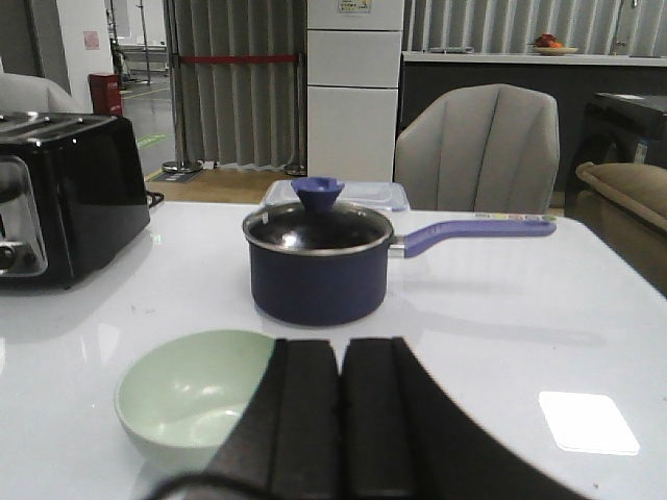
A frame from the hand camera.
* **estimated depth of pixel (448, 269):** 705 millimeters
* **depth reading for pixel (205, 316):** 577 millimeters
* **pixel (31, 202) observed depth:** 567 millimeters
* **pixel (536, 190) camera distance:** 1455 millimeters
* **point-to-point distance pixel (657, 397)–pixel (586, 201):** 1404 millimeters
* **less depth (pixel (586, 201) vs pixel (533, 321)):** pixel (533, 321)
* **depth at pixel (657, 397):** 459 millimeters
